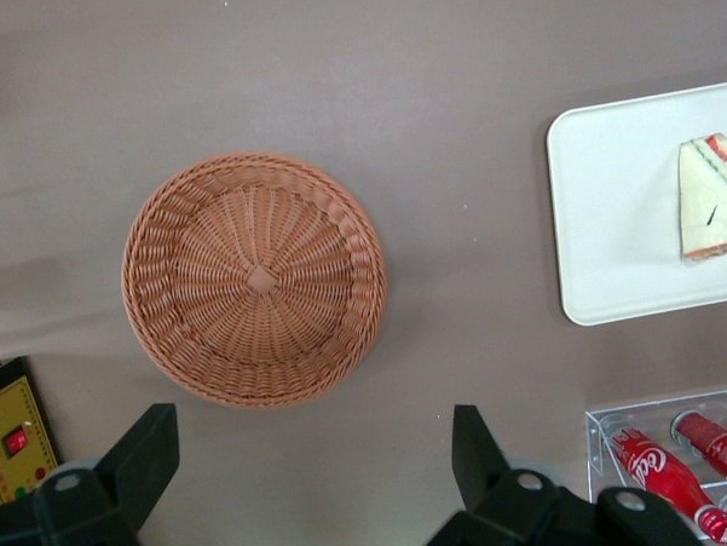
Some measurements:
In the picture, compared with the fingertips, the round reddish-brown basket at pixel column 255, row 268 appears higher.
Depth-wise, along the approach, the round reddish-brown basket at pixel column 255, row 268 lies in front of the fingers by 0.397 m.
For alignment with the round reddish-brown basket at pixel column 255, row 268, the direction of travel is left.
